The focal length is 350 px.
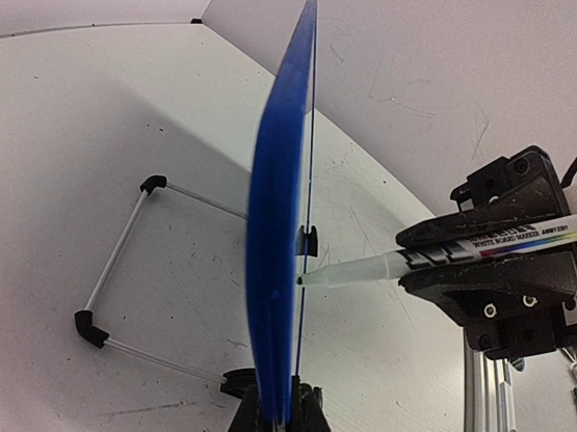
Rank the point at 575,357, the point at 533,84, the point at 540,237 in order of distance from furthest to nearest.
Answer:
the point at 575,357 → the point at 533,84 → the point at 540,237

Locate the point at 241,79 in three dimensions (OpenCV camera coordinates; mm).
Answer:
(-80, -236, 577)

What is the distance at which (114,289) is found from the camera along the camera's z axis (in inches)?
8.50

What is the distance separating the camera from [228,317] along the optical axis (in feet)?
0.841

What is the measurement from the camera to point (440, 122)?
2.085ft

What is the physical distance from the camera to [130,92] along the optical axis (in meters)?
0.369

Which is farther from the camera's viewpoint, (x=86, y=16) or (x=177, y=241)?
(x=86, y=16)

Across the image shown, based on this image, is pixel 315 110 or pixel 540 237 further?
pixel 315 110

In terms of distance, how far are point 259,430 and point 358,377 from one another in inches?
9.62

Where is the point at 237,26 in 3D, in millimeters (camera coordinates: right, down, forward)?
(-112, -421, 704)

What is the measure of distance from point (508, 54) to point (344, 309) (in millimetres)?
571

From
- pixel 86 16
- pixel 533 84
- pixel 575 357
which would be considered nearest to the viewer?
pixel 86 16

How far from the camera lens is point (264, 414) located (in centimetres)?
7.0

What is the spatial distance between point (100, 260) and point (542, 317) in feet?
0.884

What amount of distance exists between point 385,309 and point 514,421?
0.833ft

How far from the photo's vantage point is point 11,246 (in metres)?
0.184

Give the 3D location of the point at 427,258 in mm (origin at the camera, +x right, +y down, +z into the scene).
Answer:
(47, 14, 114)

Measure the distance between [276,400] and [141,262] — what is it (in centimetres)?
20.6

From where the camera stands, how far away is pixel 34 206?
0.697 ft

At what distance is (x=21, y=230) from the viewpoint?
19.5 centimetres

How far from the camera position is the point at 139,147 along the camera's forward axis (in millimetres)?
319

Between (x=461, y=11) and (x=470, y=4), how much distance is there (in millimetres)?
25

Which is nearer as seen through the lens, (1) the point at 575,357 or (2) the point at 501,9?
(2) the point at 501,9
